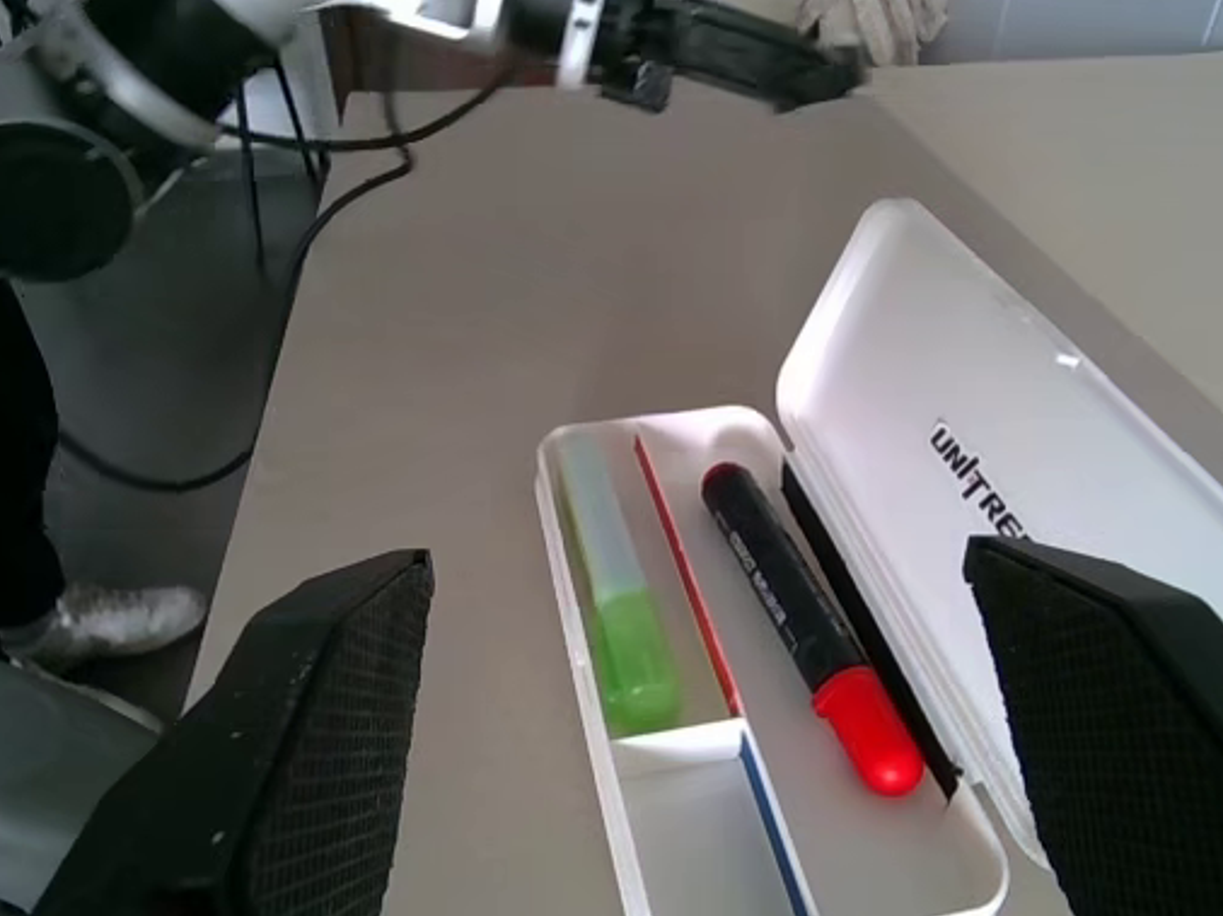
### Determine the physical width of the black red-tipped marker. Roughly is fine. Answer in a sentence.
A gripper closing on the black red-tipped marker needs an opening of about 17 millimeters.

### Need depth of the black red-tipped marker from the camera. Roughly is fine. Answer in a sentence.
The black red-tipped marker is at a depth of 277 millimeters.

